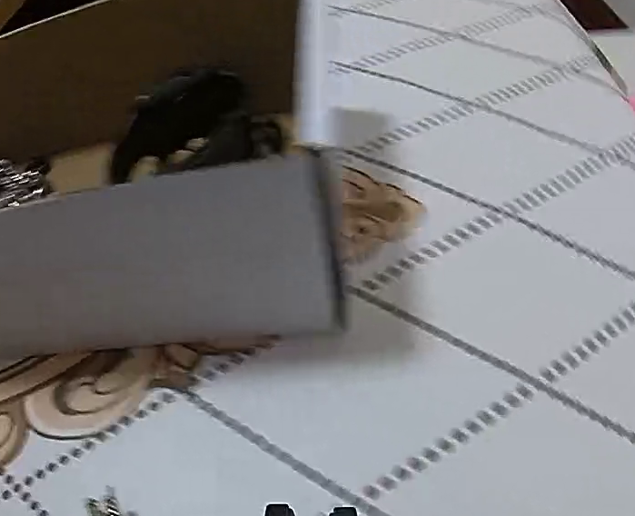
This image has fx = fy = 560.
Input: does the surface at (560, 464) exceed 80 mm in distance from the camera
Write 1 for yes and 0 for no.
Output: 1
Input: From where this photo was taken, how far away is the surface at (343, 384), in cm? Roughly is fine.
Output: 16
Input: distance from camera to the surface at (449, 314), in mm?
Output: 169
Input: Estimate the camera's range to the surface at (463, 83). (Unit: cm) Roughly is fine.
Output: 25
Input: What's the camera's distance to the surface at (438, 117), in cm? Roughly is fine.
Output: 23
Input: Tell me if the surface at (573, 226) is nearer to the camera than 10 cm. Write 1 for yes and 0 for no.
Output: 0
